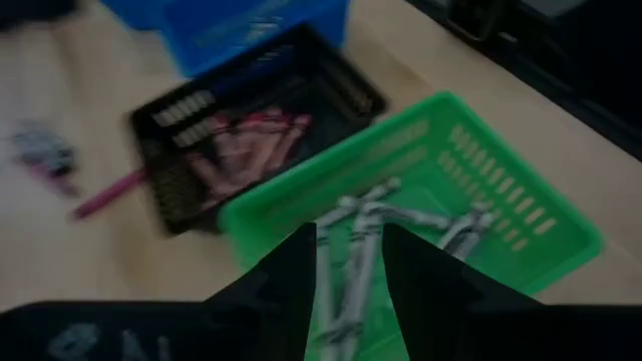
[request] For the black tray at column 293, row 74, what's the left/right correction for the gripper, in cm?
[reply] Roughly 3.6cm to the left for the black tray at column 293, row 74.
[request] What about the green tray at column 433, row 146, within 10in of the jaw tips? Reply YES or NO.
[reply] YES
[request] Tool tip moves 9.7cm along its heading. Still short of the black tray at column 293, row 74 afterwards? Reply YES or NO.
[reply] YES
